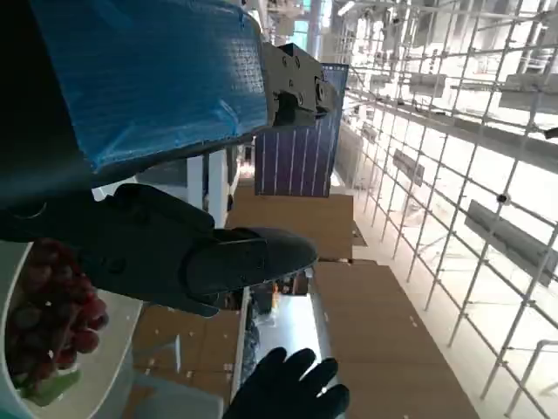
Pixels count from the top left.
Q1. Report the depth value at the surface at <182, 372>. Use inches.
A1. 77.7in

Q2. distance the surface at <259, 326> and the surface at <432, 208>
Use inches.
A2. 72.5in

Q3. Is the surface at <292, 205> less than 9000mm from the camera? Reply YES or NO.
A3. YES

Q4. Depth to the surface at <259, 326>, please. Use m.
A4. 2.731m

